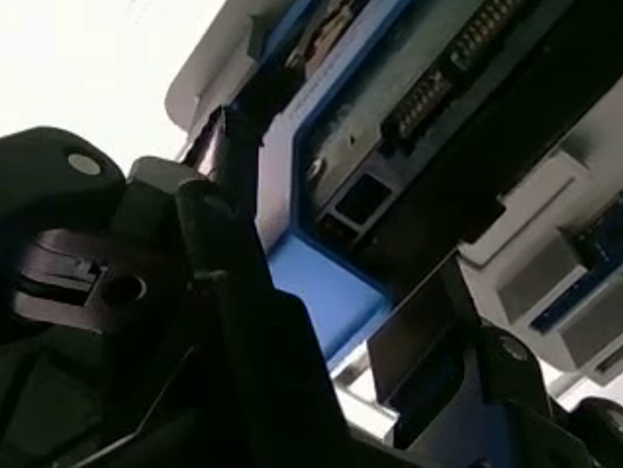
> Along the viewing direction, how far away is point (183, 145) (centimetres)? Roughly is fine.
roughly 29 cm
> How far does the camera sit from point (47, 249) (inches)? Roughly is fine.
roughly 4 in
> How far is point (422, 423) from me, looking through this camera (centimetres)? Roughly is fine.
roughly 13 cm
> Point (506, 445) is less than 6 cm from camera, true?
no
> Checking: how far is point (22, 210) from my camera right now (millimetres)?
roughly 93 mm
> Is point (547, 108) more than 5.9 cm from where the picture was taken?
yes
